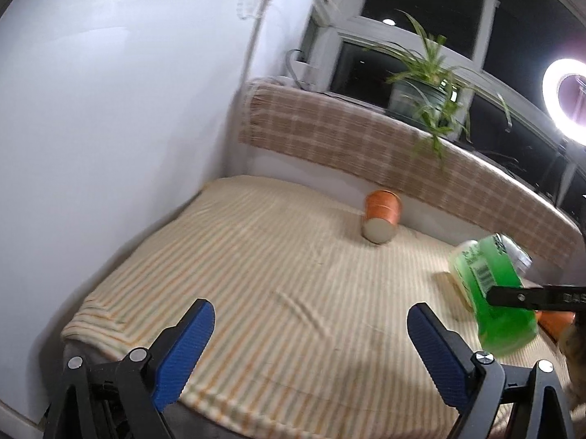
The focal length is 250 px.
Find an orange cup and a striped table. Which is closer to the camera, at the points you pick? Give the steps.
Orange cup: pixel (382, 216), depth ≈ 39.3 cm
Striped table: pixel (267, 287), depth ≈ 26.9 cm
Comparison: 26.9 < 39.3
Answer: striped table
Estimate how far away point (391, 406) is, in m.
0.179
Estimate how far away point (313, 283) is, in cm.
29.2
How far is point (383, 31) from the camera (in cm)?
85.2
